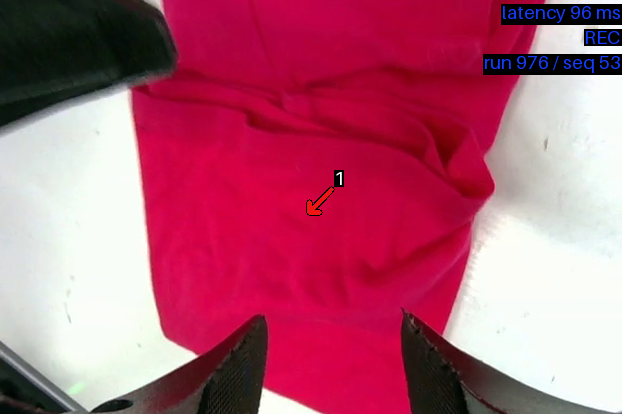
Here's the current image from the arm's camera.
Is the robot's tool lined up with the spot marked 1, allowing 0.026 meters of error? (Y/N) N
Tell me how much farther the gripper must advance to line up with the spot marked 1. 0.098 meters
